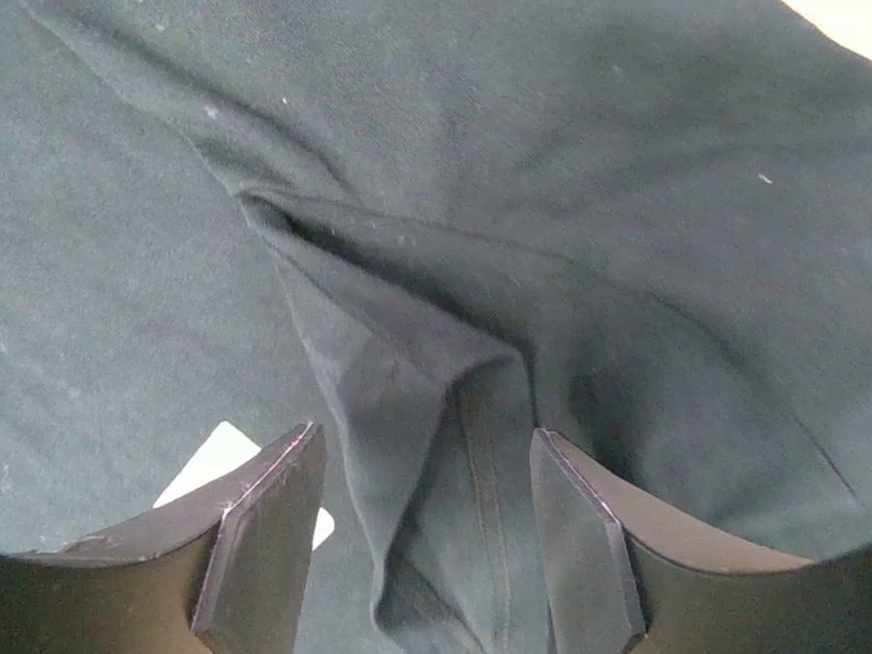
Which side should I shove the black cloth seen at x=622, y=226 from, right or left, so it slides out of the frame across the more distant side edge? right
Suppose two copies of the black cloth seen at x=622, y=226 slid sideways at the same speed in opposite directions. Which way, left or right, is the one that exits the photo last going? left
